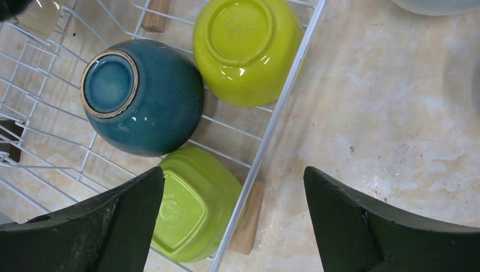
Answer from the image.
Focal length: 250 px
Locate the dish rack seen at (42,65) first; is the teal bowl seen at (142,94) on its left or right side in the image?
right
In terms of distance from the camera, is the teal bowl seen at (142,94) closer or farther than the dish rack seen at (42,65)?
closer
